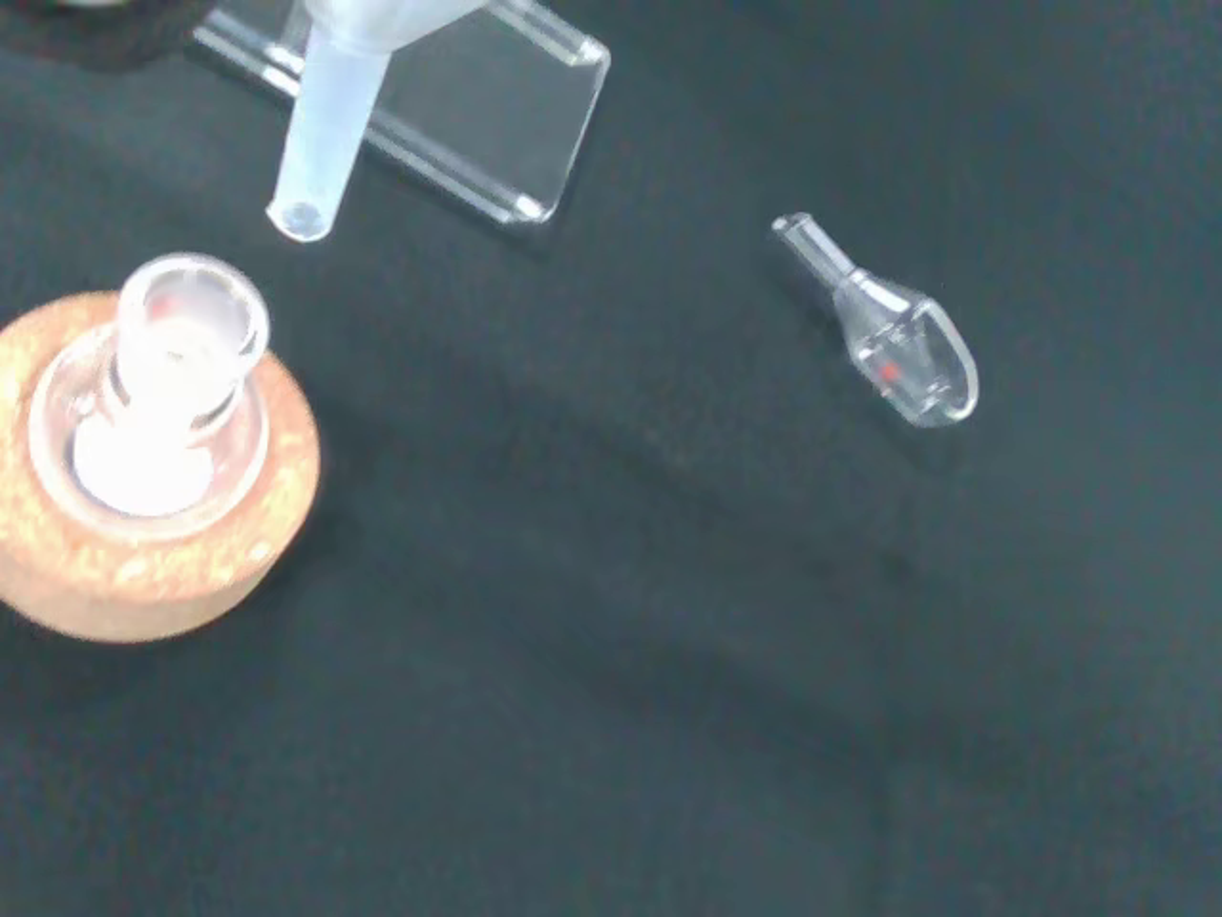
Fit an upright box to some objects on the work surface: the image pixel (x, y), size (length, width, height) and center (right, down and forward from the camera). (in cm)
small pear-shaped glass flask: [151, 425], [4.9, 4.0, 8.7], [-10.2, -0.7, 26.0] cm

